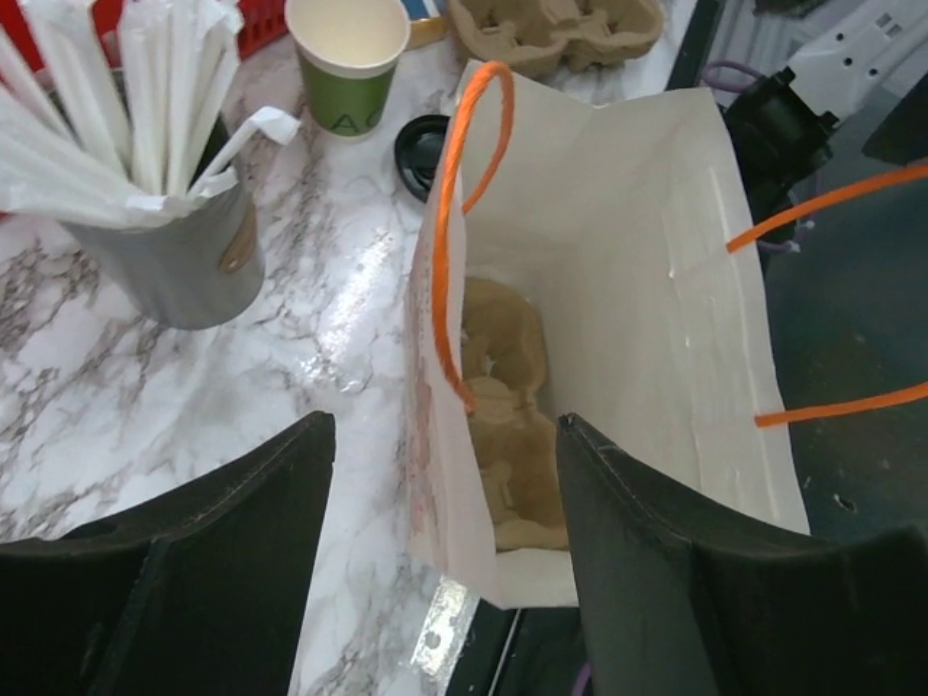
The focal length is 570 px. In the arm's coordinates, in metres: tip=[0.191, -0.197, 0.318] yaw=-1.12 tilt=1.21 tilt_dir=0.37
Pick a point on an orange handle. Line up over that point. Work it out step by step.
Orange handle: at (761, 228)
Spot straight below the gripper: (378, 505)
Error right in the picture ≈ 0.132 m
Error up in the picture ≈ 0.089 m
Picture right, in the arm's axes = (cos(yaw), sin(yaw)) = (cos(-1.12), sin(-1.12)) = (0.436, -0.900)
Picture up, in the arm's axes = (-sin(yaw), cos(yaw)) = (0.900, 0.436)
Move = error right × picture right + error up × picture up = 0.132 × (0.436, -0.900) + 0.089 × (0.900, 0.436) = (0.138, -0.080) m
Goal = tip + move = (0.191, -0.197) + (0.138, -0.080) = (0.329, -0.277) m
Distance to move = √(0.138² + (-0.080)²) = 0.160 m
Lined up already (within 0.02 m)? 0.160 ≥ 0.02, so no
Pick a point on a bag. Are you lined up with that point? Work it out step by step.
Bag: at (611, 213)
Spot straight below the gripper: (378, 505)
Error right in the picture ≈ 0.113 m
Error up in the picture ≈ 0.149 m
Picture right, in the arm's axes = (cos(yaw), sin(yaw)) = (cos(-1.12), sin(-1.12)) = (0.436, -0.900)
Picture up, in the arm's axes = (-sin(yaw), cos(yaw)) = (0.900, 0.436)
Move = error right × picture right + error up × picture up = 0.113 × (0.436, -0.900) + 0.149 × (0.900, 0.436) = (0.183, -0.037) m
Goal = tip + move = (0.191, -0.197) + (0.183, -0.037) = (0.374, -0.234) m
Distance to move = √(0.183² + (-0.037)²) = 0.187 m
Lined up (within 0.02 m)? 0.187 ≥ 0.02, so no
